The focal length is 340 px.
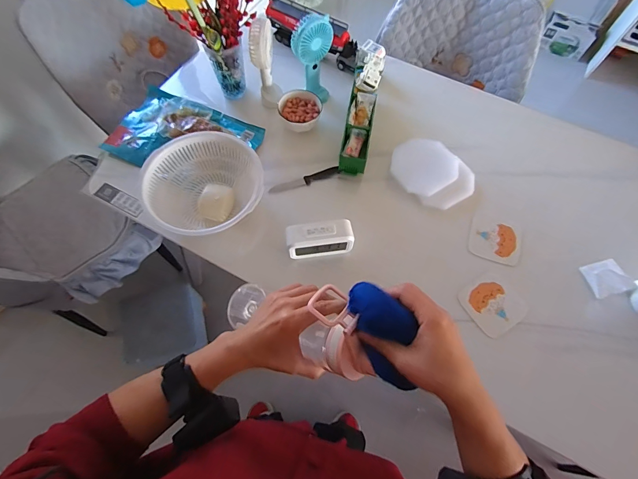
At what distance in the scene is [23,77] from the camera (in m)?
1.24

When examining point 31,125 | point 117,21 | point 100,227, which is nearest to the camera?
point 117,21

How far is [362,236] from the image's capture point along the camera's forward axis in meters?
0.77

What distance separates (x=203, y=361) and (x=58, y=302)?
0.91 meters

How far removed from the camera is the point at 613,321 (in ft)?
2.19

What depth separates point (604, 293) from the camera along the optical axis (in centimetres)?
68.4

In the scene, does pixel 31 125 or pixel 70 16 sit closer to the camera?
pixel 70 16

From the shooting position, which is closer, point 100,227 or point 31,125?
point 100,227

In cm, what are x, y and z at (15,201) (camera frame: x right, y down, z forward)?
(-95.8, -12.0, 106.1)

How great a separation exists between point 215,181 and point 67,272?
2.027 ft

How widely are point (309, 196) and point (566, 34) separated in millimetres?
2026

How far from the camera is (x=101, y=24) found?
0.94m

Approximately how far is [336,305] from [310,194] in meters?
0.47

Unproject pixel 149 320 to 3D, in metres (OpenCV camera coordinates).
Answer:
(-0.604, 0.289, 1.196)

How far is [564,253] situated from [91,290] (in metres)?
1.28

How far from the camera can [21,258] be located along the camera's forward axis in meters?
0.96

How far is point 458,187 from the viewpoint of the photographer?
2.518 feet

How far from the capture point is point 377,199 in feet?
2.71

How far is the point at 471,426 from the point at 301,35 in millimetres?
786

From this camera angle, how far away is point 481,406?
0.959 feet

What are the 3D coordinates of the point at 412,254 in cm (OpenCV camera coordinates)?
(20.4, 3.3, 72.8)

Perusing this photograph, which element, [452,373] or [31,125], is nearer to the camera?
[452,373]

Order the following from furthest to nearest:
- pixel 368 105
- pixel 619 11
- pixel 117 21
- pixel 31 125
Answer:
pixel 619 11
pixel 31 125
pixel 117 21
pixel 368 105
